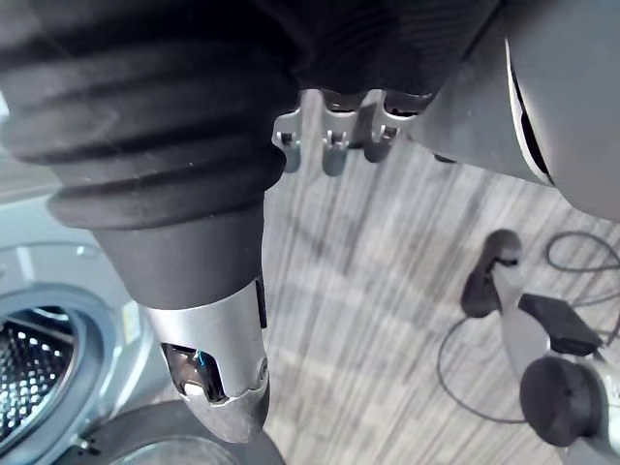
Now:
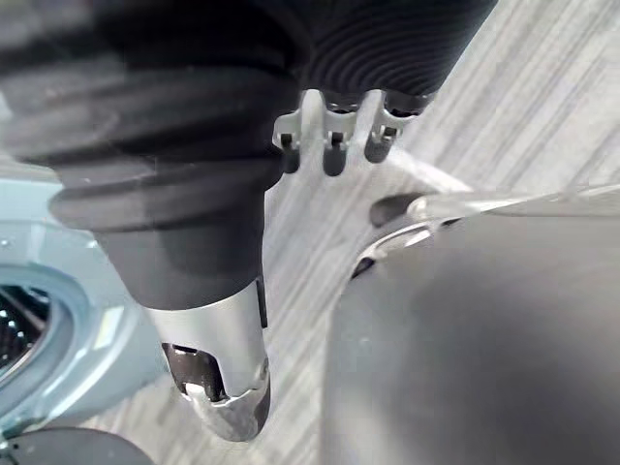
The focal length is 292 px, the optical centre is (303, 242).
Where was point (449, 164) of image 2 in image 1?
hidden
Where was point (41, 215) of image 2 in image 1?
[22, 242]
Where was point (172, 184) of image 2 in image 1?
on the gripper
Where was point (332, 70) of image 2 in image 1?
on the gripper
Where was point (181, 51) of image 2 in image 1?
on the gripper
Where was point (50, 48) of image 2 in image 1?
on the gripper
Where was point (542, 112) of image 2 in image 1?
out of view
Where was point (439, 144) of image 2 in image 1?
hidden
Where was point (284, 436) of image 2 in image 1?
[321, 361]
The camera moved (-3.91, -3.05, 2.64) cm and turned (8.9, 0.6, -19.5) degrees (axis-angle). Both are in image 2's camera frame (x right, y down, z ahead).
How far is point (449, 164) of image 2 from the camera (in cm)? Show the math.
Same point in image 1: hidden, so can't triangulate
Estimated depth ≈ 49.1 cm
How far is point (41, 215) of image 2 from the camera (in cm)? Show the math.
Same point in image 1: (22, 242)
Lens distortion: small
Corrected for the turn = (22, 242) rotated by (-8.9, -0.6, 19.5) degrees = (28, 192)
Parallax in y = 192 − 215 = -23 px
Pixels from centre = 192 − 242 = -50 px
Depth = (focal length × move down − pixels from centre × move ahead) ÷ parallax = (292 × (-3.05) − (-50) × 2.64) ÷ (-23) = (-890.6 − (-132)) ÷ (-23) = -758.6 ÷ (-23) = 33.0 cm
